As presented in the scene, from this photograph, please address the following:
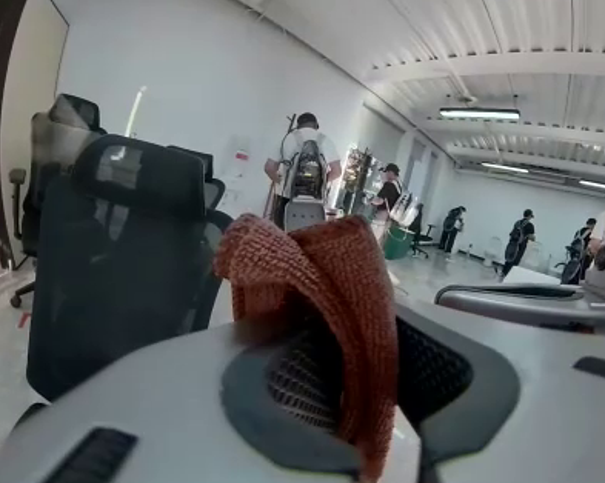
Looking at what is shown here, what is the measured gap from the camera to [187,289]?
57.9 cm

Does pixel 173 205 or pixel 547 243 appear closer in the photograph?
pixel 173 205

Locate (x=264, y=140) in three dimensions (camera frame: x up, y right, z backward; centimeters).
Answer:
(112.4, -47.7, -252.8)

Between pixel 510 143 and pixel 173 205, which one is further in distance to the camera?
pixel 510 143

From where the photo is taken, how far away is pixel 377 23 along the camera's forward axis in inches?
66.22

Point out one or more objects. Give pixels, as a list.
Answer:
- rust-red knitted cloth [316, 300]

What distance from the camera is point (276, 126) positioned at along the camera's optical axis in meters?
2.54

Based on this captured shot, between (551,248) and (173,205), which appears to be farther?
(551,248)

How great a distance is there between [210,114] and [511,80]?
353.9 cm

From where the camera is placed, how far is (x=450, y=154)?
3.99 m

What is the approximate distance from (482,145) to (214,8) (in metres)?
5.06

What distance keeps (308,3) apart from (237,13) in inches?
31.02

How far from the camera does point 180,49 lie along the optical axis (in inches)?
68.96

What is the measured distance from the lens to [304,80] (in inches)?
97.85

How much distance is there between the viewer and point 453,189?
4367 millimetres

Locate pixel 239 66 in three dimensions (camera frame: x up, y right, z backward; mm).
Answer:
(1803, -781, -2083)

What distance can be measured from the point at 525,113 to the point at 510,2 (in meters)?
2.15

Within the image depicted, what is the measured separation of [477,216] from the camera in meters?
4.14
